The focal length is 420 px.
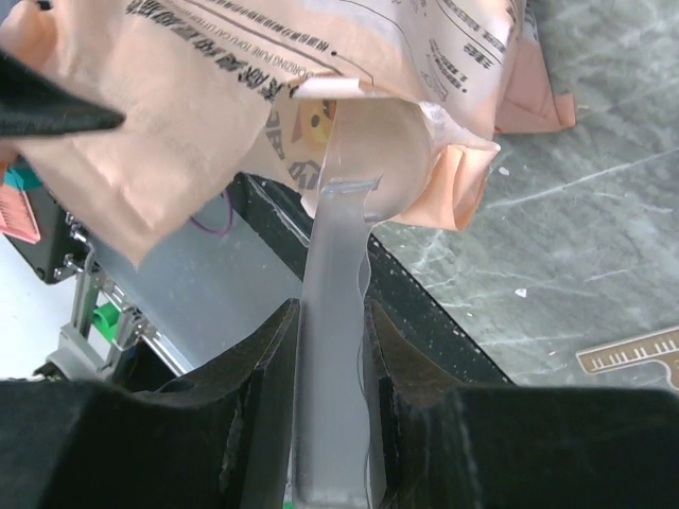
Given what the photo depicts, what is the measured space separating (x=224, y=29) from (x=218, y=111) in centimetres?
3.9

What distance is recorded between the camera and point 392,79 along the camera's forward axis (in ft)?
0.524

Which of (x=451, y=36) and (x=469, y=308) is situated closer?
(x=451, y=36)

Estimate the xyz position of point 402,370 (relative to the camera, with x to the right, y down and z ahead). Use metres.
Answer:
(0.011, 0.023, 0.080)

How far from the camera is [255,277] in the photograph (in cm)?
52.9

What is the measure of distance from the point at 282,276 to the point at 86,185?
0.358 m

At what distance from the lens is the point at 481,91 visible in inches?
7.18

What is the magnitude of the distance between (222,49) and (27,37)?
0.257 ft

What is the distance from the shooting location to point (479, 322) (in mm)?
390

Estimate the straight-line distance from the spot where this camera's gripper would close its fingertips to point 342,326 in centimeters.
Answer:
1.7

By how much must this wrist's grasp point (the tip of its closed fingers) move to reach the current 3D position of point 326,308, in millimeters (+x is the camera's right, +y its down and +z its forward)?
(-2, 0, -13)

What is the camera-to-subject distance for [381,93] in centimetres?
15.8

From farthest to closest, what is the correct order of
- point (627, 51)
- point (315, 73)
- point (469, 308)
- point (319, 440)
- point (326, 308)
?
point (469, 308)
point (627, 51)
point (315, 73)
point (326, 308)
point (319, 440)

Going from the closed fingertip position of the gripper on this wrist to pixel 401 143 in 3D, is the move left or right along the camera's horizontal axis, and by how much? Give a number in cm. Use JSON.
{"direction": "right", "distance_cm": 2.9}

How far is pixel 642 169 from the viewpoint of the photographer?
270mm

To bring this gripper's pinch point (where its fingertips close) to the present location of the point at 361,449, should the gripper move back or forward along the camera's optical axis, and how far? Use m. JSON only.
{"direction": "back", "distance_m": 0.038}

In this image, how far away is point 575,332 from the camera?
13.52 inches

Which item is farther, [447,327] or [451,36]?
[447,327]

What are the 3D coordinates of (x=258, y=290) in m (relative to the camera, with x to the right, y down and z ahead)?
(-0.115, 0.048, 0.537)

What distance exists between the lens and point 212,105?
15.6 centimetres

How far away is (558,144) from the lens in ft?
0.949

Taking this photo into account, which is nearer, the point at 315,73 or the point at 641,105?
the point at 315,73

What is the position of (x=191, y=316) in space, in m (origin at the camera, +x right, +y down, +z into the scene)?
(-0.249, 0.103, 0.664)

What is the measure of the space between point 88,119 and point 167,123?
2.9 centimetres

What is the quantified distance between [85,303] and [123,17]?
829 mm

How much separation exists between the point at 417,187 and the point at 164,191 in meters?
0.102

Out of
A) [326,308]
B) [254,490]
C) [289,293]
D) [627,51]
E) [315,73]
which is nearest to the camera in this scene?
[254,490]
